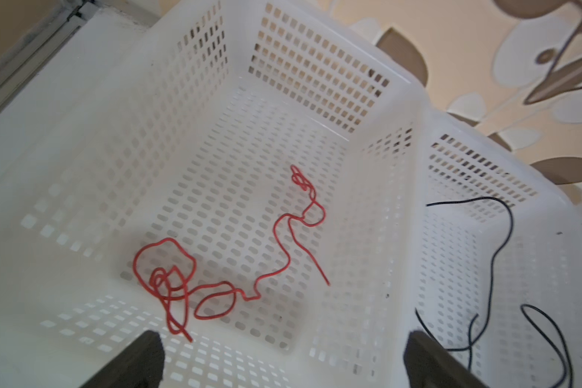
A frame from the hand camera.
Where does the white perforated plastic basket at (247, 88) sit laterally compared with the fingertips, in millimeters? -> Something like 47 mm left.
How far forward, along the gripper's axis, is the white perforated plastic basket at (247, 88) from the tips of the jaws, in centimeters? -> 30.1 cm forward.
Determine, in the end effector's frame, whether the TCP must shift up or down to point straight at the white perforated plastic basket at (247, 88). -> It's up in the gripper's frame.
